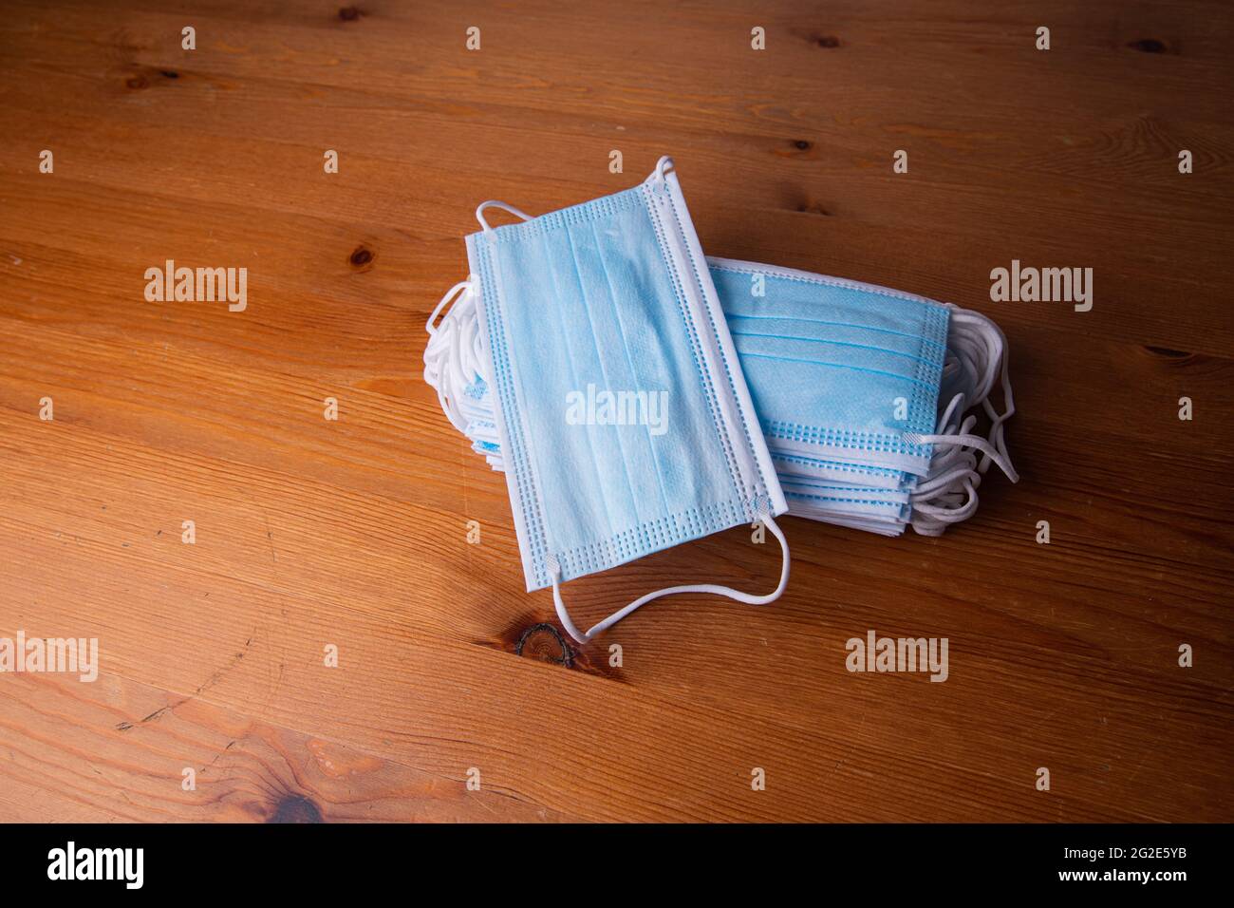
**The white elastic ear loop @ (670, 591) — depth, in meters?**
The distance between the lens and the white elastic ear loop @ (670, 591) is 0.455 m.

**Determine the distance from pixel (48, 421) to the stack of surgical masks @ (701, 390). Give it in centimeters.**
The estimated distance from the stack of surgical masks @ (701, 390) to pixel (48, 421) is 28.5 cm.

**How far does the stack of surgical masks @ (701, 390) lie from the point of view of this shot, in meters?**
Along the camera's viewing axis, the stack of surgical masks @ (701, 390) is 0.445 m out.

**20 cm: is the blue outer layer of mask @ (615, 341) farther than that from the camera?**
yes

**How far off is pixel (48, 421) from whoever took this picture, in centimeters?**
From the viewpoint of this photo, pixel (48, 421) is 52.2 cm away.

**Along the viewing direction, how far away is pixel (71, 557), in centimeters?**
The depth of pixel (71, 557) is 48.8 cm.

